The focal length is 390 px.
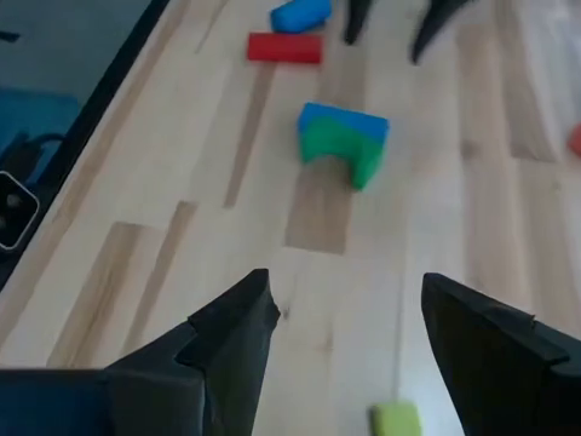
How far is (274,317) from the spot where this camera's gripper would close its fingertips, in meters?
0.165

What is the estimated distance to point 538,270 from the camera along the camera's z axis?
272 mm

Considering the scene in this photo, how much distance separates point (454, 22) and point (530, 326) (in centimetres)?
44.7

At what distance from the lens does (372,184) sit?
1.036 feet

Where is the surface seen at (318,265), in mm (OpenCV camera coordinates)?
(21, 34, 282)

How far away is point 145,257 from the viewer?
0.291 metres

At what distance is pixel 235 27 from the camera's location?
1.396 feet

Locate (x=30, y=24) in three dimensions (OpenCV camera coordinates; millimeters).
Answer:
(-1179, -878, 1844)

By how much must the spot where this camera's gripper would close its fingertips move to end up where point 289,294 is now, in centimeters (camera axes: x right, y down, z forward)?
(-1.7, 3.4, 16.3)

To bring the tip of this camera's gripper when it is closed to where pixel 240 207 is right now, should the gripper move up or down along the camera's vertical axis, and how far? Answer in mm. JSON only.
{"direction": "up", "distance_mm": 27}

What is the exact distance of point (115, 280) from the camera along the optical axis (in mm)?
282

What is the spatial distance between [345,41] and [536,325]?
210mm

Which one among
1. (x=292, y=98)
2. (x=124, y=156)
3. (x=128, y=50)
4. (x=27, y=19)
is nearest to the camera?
(x=124, y=156)

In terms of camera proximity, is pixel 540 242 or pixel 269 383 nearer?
pixel 269 383

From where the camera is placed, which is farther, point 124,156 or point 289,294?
point 124,156

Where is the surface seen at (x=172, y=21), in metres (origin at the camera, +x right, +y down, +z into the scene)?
(-0.128, -0.215, 0.434)

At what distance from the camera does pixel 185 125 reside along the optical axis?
0.356 m

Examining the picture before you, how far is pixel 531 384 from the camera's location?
59mm

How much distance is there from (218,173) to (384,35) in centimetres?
24.0

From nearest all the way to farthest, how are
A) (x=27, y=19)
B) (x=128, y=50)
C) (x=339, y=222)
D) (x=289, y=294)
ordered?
1. (x=289, y=294)
2. (x=339, y=222)
3. (x=128, y=50)
4. (x=27, y=19)

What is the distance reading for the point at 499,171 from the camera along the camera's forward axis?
318 mm

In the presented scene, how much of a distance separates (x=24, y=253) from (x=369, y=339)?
10.00 inches

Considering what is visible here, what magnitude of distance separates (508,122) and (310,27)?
223mm

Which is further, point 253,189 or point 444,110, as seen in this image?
point 444,110

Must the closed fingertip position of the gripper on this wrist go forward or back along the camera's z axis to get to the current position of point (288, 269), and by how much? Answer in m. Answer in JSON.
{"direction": "forward", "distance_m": 0.173}

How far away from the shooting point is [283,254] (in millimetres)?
287

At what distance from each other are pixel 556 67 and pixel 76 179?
1.521ft
